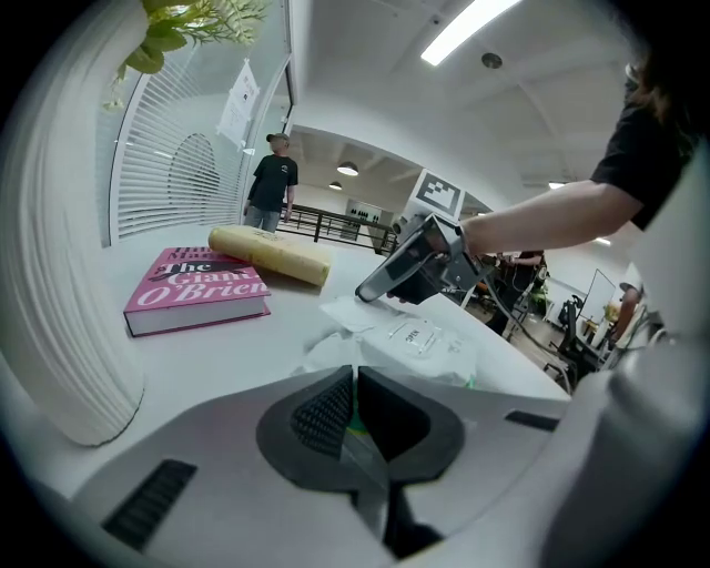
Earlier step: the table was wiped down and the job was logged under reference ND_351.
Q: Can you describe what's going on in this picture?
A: A gripper camera looks across a white table holding two books, a soft white packet and a ribbed white object like a vase. Someone reaches in from the right with a dark handheld device, while another person in a cap stands in the background. Behind them is a bright indoor space with ceiling lights, blinds and a railing.
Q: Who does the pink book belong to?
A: I can't tell from the photo who owns it.
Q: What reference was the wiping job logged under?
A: ND_351
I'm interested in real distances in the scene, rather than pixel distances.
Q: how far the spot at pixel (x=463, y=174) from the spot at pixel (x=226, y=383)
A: 3854 millimeters
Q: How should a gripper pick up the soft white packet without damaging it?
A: Grip it gently and lift slowly, since squeezing hard could crush or tear the soft packaging.
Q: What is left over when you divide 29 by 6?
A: The remainder is 5, because 6 times 4 is 24 and 29 minus 24 is 5.
